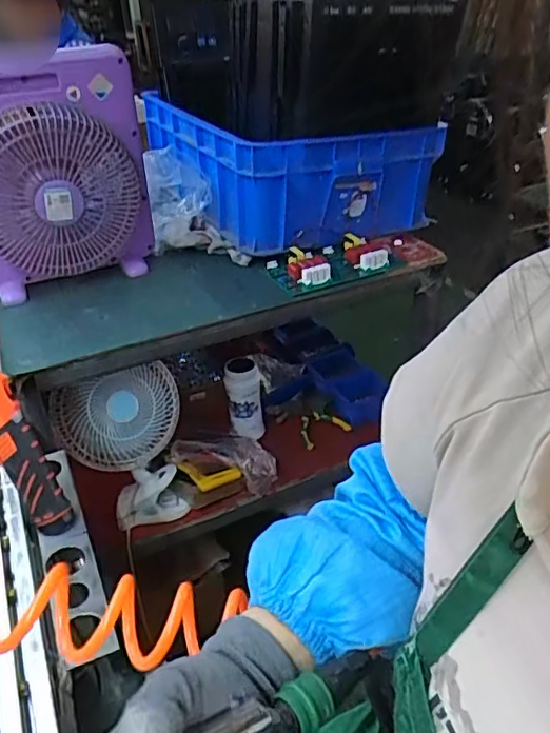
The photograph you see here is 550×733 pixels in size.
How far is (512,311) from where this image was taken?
266 millimetres

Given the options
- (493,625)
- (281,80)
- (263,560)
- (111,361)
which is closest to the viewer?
(493,625)

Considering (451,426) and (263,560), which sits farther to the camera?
(263,560)

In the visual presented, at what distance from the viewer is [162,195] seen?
3.892 ft

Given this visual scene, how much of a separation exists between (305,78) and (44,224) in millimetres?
468

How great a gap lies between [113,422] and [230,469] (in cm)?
24.2

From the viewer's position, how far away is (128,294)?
0.959 meters

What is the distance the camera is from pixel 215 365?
4.591 feet

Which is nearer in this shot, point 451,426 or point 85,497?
point 451,426

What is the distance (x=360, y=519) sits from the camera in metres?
0.400

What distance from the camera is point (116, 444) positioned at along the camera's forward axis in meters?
0.996

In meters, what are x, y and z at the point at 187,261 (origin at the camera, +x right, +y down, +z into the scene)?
(-0.160, -0.190, 1.066)

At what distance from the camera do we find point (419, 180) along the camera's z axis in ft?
3.628

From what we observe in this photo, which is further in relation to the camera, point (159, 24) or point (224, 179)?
point (159, 24)

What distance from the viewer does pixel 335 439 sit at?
1.255 m

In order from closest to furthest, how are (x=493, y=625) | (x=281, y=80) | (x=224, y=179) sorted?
1. (x=493, y=625)
2. (x=281, y=80)
3. (x=224, y=179)

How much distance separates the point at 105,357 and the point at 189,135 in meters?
0.552

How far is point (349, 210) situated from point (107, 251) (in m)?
0.435

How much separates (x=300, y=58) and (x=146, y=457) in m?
0.704

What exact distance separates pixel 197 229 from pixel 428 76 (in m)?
0.528

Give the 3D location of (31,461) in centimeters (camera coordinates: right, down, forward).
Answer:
(-25.9, 10.1, 62.2)

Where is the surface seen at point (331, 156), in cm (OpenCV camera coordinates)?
(9.7, -36.1, 100.9)

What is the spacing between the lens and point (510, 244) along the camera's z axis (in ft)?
5.491
